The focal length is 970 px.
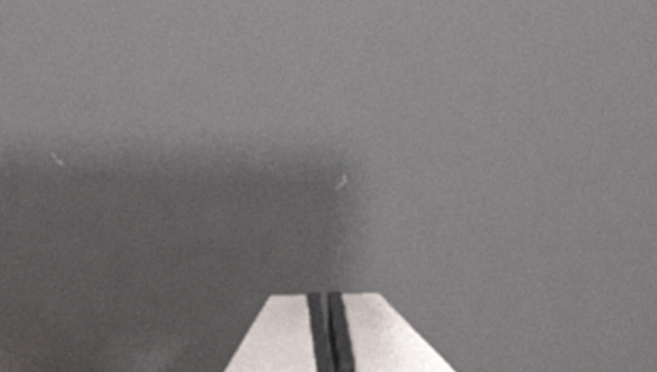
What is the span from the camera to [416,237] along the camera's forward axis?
162 mm

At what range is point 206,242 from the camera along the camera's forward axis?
0.515 feet

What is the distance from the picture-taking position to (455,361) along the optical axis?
0.570 ft

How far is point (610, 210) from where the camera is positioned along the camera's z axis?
0.17 m

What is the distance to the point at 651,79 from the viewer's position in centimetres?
15.6

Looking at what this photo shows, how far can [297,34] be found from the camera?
14.4 cm

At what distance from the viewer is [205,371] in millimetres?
168
